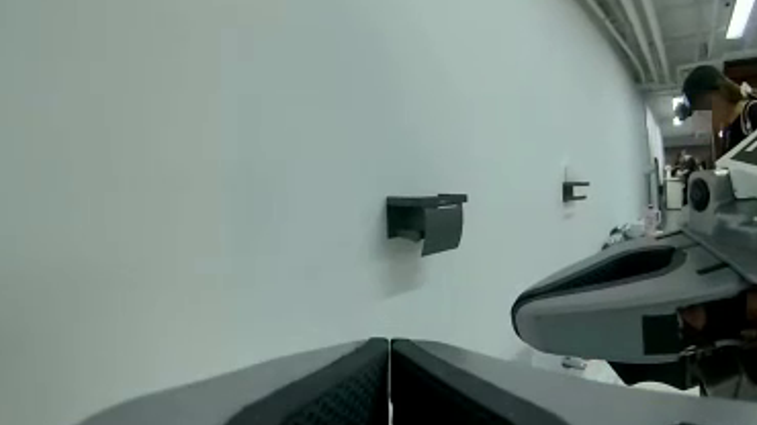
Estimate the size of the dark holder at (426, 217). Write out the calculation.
Real size ~ 17.6 cm
Edges: (387, 225), (463, 225)
Apparent size = 463 - 387 = 76 px
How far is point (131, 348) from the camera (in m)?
0.382
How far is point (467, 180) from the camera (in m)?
0.906
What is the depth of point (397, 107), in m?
0.737
